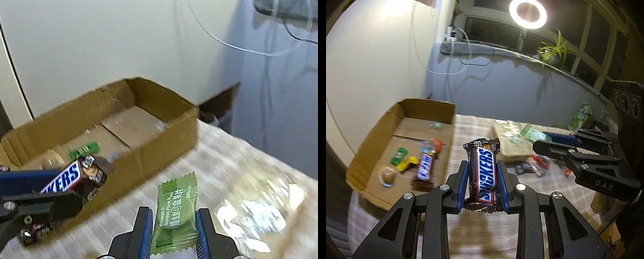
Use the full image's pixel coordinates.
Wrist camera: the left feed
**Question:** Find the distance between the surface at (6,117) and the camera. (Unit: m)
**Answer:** 0.356 m

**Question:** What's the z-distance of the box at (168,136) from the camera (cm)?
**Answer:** 29.7 cm

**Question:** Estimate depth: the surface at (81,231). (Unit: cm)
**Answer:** 25.3 cm

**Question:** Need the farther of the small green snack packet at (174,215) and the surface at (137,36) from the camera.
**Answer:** the surface at (137,36)

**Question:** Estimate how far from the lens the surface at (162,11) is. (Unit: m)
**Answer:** 0.483 m

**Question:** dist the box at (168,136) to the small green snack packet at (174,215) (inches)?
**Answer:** 7.3 in

